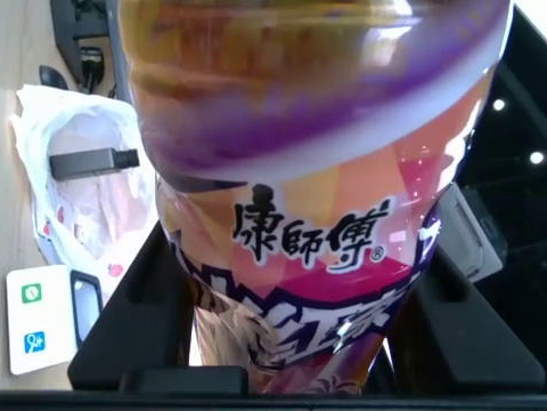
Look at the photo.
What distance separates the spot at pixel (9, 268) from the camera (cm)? 37.0
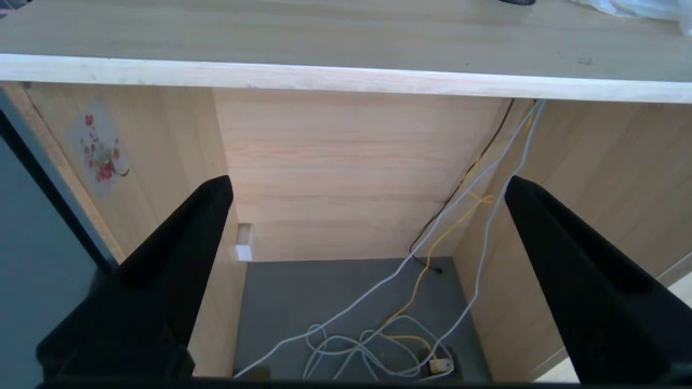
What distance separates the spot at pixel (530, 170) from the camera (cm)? 85.5
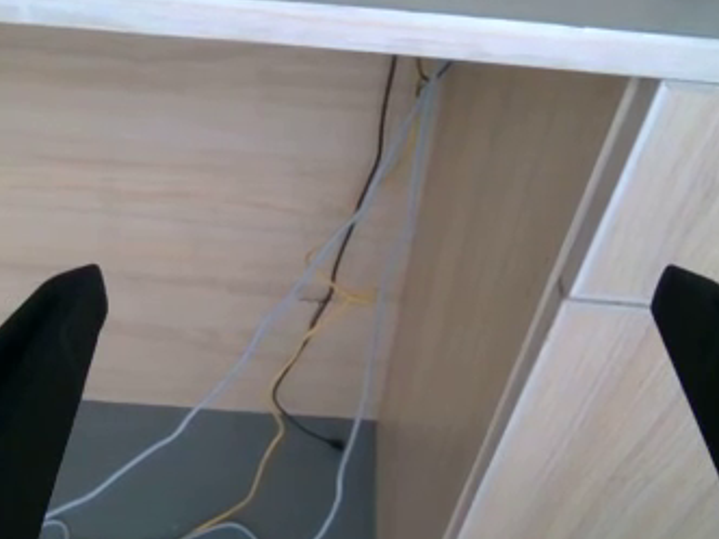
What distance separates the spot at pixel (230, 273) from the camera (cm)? 102.2
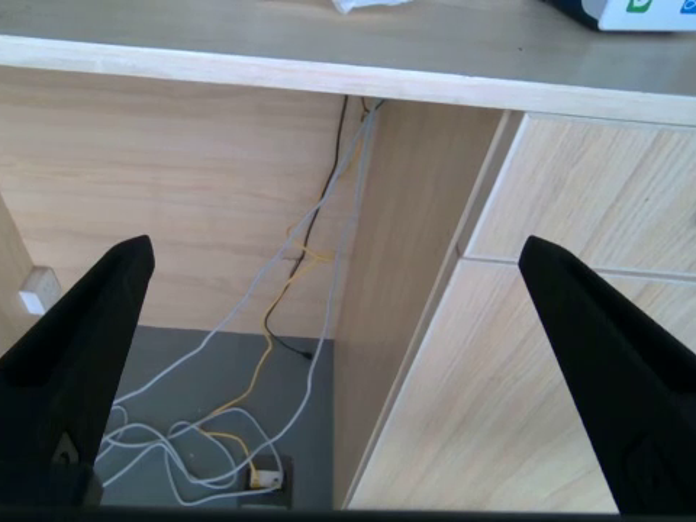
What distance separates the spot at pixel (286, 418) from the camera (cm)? 109.1
